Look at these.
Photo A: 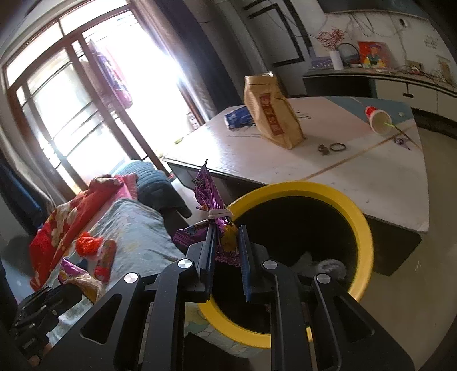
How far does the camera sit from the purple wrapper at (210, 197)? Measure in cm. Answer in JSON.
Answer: {"result_cm": 13.0}
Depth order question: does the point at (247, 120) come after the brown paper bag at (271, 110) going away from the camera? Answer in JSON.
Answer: {"result": true}
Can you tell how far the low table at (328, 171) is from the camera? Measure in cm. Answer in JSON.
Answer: {"result_cm": 39.0}
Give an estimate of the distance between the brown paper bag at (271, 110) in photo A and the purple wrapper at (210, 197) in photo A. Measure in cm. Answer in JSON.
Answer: {"result_cm": 43.9}
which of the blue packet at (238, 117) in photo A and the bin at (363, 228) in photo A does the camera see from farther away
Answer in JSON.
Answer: {"result": "blue packet"}
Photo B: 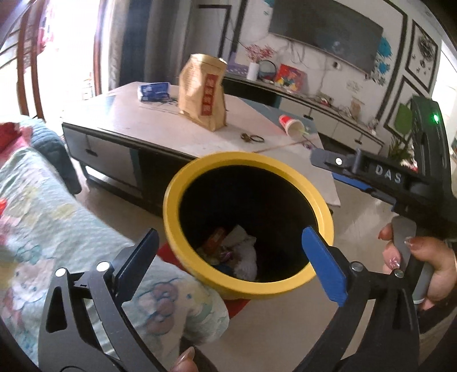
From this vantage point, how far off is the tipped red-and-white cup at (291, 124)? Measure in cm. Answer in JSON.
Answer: {"result_cm": 63.9}
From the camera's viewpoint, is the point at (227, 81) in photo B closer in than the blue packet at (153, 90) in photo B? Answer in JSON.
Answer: {"result": false}
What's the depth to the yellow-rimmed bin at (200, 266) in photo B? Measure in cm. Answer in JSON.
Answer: {"result_cm": 17.8}
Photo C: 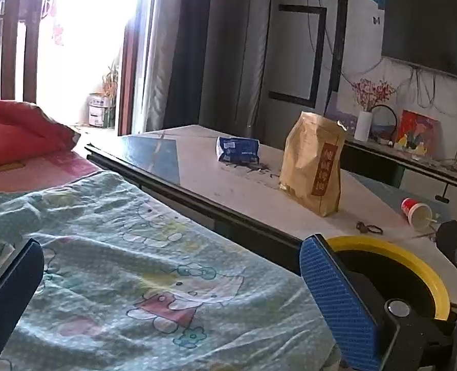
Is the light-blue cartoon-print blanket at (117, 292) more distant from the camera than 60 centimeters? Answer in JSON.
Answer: {"result": false}
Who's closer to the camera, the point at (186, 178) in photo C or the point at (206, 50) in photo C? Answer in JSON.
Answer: {"result": "point at (186, 178) in photo C"}
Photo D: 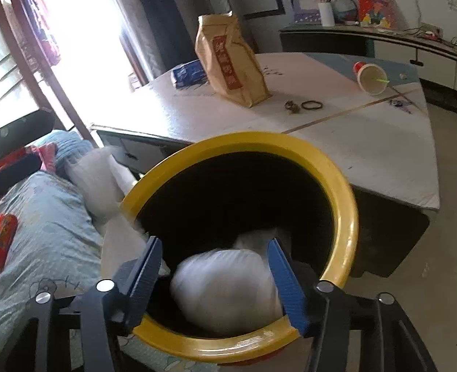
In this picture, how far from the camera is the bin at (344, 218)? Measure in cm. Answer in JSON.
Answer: {"result_cm": 17.1}
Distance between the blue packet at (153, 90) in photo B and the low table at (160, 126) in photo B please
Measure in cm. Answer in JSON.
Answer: {"result_cm": 34.0}
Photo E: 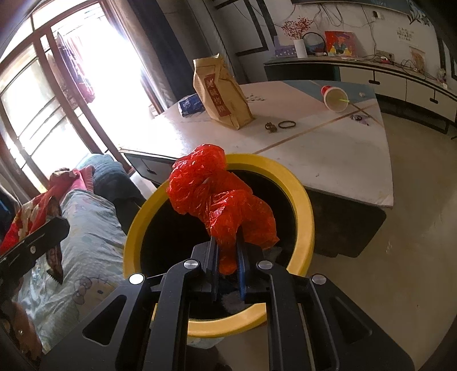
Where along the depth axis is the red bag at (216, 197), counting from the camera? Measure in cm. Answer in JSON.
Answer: {"result_cm": 13.2}
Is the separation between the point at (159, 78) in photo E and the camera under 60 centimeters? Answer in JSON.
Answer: {"result": false}
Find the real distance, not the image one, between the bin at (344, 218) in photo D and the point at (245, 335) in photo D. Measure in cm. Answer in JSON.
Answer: {"result_cm": 12.2}
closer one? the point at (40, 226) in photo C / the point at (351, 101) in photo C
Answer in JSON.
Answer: {"result": "point at (40, 226) in photo C"}
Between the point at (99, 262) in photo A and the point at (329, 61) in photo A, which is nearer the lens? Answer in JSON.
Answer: {"result": "point at (99, 262) in photo A"}
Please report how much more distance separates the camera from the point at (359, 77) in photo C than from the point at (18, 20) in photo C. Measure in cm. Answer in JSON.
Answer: {"result_cm": 90.5}
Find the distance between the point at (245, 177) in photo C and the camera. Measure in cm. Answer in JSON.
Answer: {"result_cm": 103.5}
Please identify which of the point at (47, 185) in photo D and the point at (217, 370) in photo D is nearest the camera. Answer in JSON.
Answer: {"result": "point at (217, 370) in photo D"}
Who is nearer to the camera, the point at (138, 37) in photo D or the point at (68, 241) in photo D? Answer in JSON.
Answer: {"result": "point at (68, 241) in photo D"}
